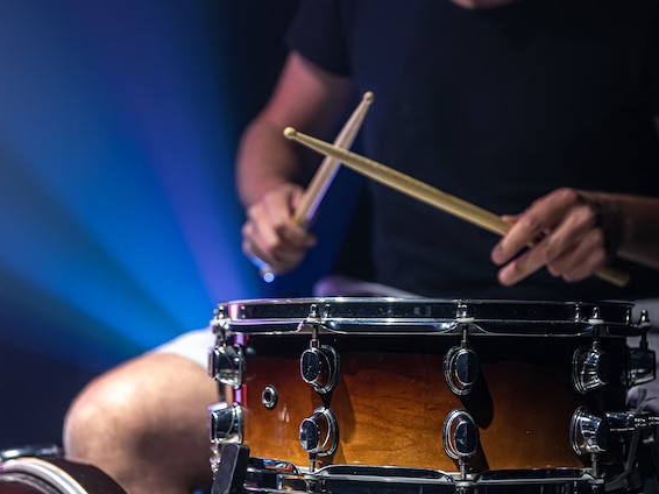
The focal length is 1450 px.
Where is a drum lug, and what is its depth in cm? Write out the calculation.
Position in the image: (461, 361)
Edge pixels: (459, 395), (465, 307)
Size in the image = √((465 − 459)² + (395 − 307)²) = 88 px
Physical size ≈ 7.7 cm
Distance = focal length × physical size / size in the image = 1450 × 7.7 / 88 = 126.9 cm
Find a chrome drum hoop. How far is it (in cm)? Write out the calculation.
Position in the image: (425, 318)
Edge pixels: (215, 315), (631, 318)
Size in the image = √((631 − 215)² + (318 − 315)²) = 416 px
Physical size ≈ 36.9 cm
Distance = focal length × physical size / size in the image = 1450 × 36.9 / 416 = 128.6 cm
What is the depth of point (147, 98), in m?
2.033
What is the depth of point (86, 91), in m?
1.978
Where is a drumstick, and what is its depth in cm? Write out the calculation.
Position in the image: (426, 192)
Edge pixels: (284, 129), (626, 283)
Size in the image = √((626 − 284)² + (283 − 129)²) = 375 px
Physical size ≈ 37.6 cm
Distance = focal length × physical size / size in the image = 1450 × 37.6 / 375 = 145.4 cm
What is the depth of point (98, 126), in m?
1.991
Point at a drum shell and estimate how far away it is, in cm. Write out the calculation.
Position in the image: (420, 400)
Edge pixels: (235, 396), (623, 403)
Size in the image = √((623 − 235)² + (403 − 396)²) = 388 px
Physical size ≈ 34.5 cm
Distance = focal length × physical size / size in the image = 1450 × 34.5 / 388 = 128.9 cm
